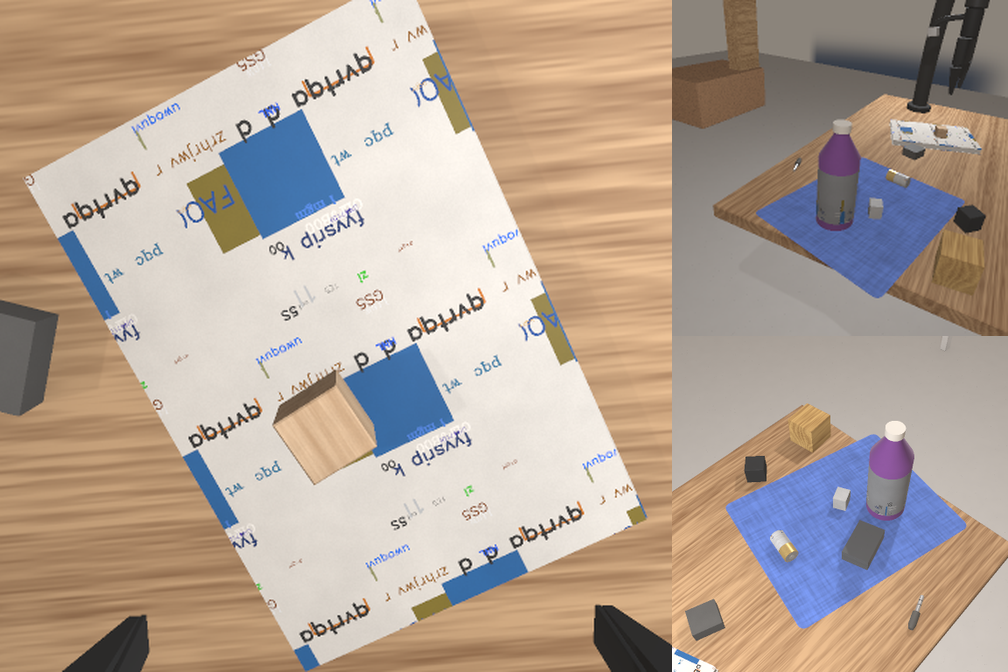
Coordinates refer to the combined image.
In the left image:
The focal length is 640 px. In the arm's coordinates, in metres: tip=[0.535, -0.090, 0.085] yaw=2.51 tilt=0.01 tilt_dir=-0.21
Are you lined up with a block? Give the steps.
Block: pixel (325, 427)
Spot straight below the gripper: (359, 455)
Offset right in the picture ≈ -0.013 m
Offset up in the picture ≈ 0.011 m
Picture right, in the arm's axes = (cos(yaw), sin(yaw)) = (cos(2.51), sin(2.51)) = (-0.807, 0.590)
Picture up, in the arm's axes = (-sin(yaw), cos(yaw)) = (-0.590, -0.807)
Move = offset right × picture right + offset up × picture up = -0.013 × (-0.807, 0.590) + 0.011 × (-0.590, -0.807) = (0.004, -0.017) m
Goal = tip + move = (0.535, -0.090) + (0.004, -0.017) = (0.539, -0.107) m
Length of the move = √(0.004² + (-0.017)²) = 0.017 m
Lined up (within 0.02 m)? 0.017 < 0.02, so yes
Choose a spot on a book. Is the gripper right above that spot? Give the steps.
Book: pixel (366, 279)
Spot straight below the gripper: (359, 455)
Offset right in the picture ≈ 0.004 m
Offset up in the picture ≈ 0.065 m
Picture right, in the arm's axes = (cos(yaw), sin(yaw)) = (cos(2.51), sin(2.51)) = (-0.807, 0.590)
Picture up, in the arm's axes = (-sin(yaw), cos(yaw)) = (-0.590, -0.807)
Move = offset right × picture right + offset up × picture up = 0.004 × (-0.807, 0.590) + 0.065 × (-0.590, -0.807) = (-0.042, -0.050) m
Goal = tip + move = (0.535, -0.090) + (-0.042, -0.050) = (0.493, -0.140) m
Length of the move = √((-0.042)² + (-0.050)²) = 0.065 m
Lined up (within 0.02 m)? 0.065 ≥ 0.02, so no
